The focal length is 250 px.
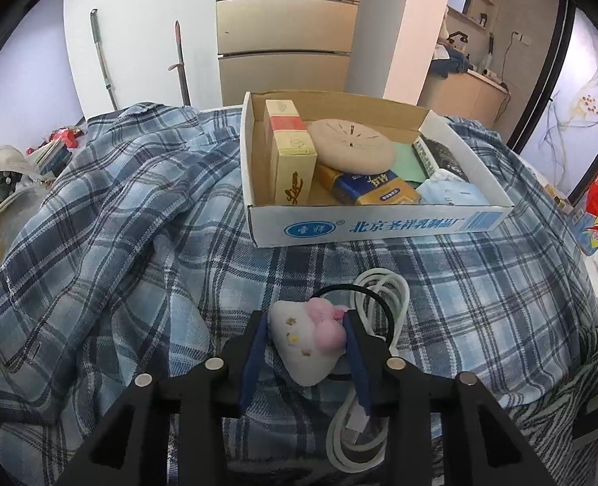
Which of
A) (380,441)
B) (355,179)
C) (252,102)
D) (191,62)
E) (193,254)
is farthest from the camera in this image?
(191,62)

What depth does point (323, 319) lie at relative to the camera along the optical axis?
0.11m

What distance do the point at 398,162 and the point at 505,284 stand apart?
16.0 cm

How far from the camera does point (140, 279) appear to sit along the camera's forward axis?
0.13 metres

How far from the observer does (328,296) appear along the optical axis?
0.478ft

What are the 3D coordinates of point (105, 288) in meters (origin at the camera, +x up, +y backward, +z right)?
(-0.025, -0.110, -0.115)

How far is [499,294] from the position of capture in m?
0.15

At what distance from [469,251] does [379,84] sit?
4.017 feet

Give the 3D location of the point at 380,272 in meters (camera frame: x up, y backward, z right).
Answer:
(-0.018, -0.147, 0.051)

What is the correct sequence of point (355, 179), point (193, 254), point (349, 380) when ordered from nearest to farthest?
point (349, 380) < point (193, 254) < point (355, 179)

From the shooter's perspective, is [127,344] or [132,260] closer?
[127,344]

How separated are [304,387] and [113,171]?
23.8 cm

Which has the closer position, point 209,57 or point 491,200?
point 491,200

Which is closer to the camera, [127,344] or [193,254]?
[127,344]

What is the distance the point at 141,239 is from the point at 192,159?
4.33 inches

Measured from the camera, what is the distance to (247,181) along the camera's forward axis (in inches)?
5.45

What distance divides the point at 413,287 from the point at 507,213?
0.450ft

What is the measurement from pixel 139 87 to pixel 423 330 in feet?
5.38

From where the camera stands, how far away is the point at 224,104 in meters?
0.85

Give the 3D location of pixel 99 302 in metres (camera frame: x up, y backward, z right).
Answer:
(-0.033, -0.106, -0.118)

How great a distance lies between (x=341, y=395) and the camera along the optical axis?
0.11m

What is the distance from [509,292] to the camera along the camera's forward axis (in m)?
0.15

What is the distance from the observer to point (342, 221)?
14.7cm
